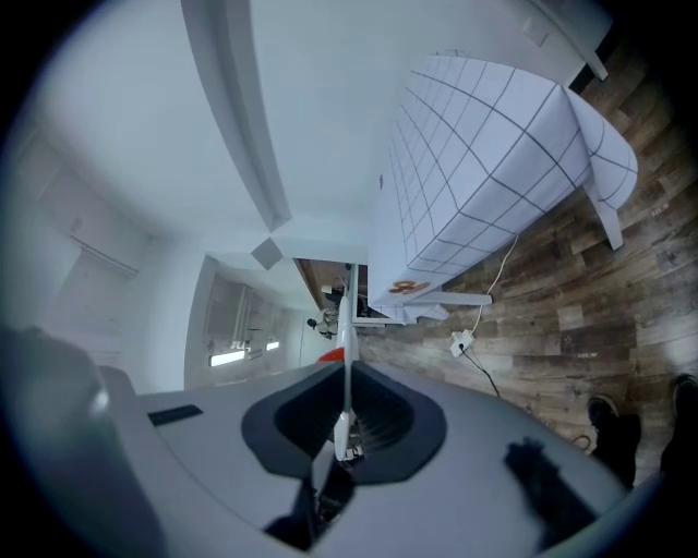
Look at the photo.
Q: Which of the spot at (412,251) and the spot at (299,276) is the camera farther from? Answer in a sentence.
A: My answer is the spot at (299,276).
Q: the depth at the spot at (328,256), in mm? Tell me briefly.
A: 1509 mm.
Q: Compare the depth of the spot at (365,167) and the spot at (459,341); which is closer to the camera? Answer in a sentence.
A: The spot at (365,167) is nearer the lens.
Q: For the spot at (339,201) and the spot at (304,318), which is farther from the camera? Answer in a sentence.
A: I'd go with the spot at (304,318).
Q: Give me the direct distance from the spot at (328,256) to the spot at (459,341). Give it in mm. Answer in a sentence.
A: My estimate is 1260 mm.
